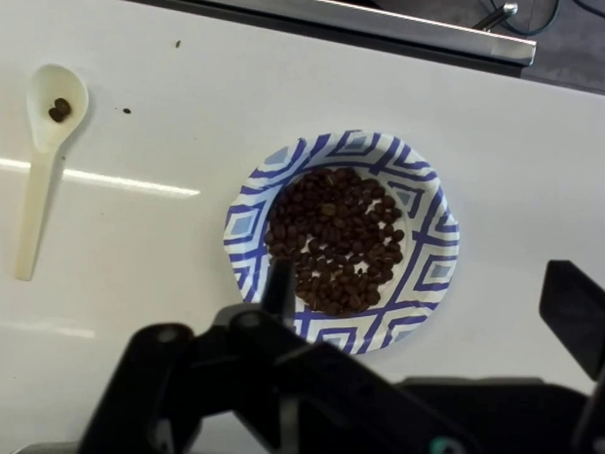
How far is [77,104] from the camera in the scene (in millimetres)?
310

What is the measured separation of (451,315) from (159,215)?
0.739 feet

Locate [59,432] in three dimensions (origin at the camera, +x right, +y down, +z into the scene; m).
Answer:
(-0.177, 0.150, 0.350)

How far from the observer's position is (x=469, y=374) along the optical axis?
35.1 centimetres

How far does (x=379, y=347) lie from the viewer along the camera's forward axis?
0.307m

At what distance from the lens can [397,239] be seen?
1.081 feet

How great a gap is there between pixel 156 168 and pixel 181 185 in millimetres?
19

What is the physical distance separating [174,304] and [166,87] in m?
0.150

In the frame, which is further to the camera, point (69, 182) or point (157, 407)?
point (69, 182)

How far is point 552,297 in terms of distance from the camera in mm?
148

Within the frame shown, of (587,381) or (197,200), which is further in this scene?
(587,381)

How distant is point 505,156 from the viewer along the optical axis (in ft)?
1.072

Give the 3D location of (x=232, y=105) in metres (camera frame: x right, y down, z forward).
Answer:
(-0.047, -0.082, 0.317)

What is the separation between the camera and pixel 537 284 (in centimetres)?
34.2

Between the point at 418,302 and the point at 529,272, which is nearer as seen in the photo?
the point at 418,302

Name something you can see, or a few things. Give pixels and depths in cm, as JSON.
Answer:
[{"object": "pale spoon", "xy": [36, 208], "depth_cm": 32.0}, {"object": "coffee beans", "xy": [333, 233], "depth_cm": 32.2}]

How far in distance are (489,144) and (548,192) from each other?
0.191ft

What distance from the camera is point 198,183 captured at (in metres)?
0.324
